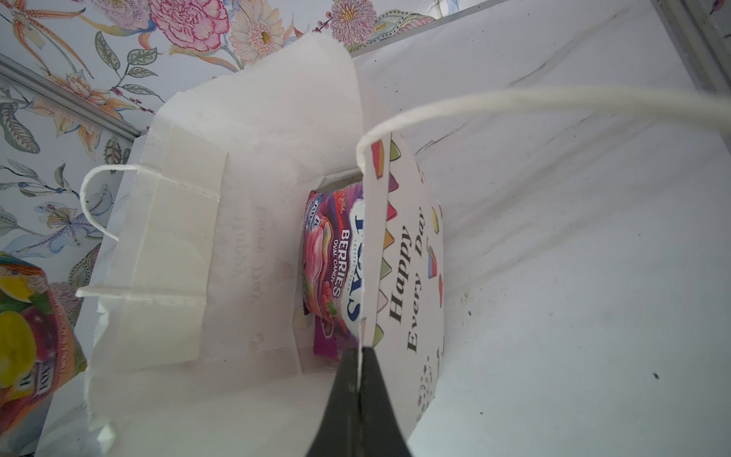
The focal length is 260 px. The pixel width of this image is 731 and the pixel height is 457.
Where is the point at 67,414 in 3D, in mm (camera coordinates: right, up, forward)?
(-570, -369, 504)

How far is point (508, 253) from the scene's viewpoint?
30.5cm

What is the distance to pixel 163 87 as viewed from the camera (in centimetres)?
63.0

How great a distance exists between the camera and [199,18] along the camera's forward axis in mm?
491

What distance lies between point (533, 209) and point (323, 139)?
0.264 meters

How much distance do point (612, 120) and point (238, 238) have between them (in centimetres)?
44.1

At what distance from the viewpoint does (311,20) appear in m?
0.493

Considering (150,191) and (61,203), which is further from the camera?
(61,203)

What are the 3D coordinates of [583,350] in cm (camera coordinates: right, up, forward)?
(22.9, -12.7, 25.6)

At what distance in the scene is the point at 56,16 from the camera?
1.588 ft

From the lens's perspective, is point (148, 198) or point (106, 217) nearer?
point (148, 198)

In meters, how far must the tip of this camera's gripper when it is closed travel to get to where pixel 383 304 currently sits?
0.030

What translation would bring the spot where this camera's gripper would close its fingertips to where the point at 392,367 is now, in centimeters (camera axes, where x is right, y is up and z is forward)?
(1.9, -1.9, 3.0)

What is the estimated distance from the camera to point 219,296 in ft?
0.716

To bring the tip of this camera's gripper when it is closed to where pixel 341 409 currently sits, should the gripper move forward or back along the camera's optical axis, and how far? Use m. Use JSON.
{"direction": "back", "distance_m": 0.029}

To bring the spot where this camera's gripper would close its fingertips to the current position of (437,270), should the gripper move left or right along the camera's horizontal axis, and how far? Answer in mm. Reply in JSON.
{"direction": "right", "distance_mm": 71}

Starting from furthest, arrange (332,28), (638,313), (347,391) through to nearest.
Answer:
(332,28), (638,313), (347,391)

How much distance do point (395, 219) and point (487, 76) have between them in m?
0.364

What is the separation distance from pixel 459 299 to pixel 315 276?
0.600 ft

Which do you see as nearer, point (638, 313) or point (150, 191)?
point (150, 191)

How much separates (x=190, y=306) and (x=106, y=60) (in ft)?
2.255

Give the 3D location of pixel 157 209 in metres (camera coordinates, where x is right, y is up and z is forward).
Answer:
(-0.146, 0.005, 0.188)

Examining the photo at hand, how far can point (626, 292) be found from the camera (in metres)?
0.257

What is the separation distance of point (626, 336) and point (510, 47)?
373mm

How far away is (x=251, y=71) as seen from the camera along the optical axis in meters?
0.162

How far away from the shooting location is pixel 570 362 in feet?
0.844

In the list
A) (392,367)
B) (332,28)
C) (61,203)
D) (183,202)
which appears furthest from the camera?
(61,203)
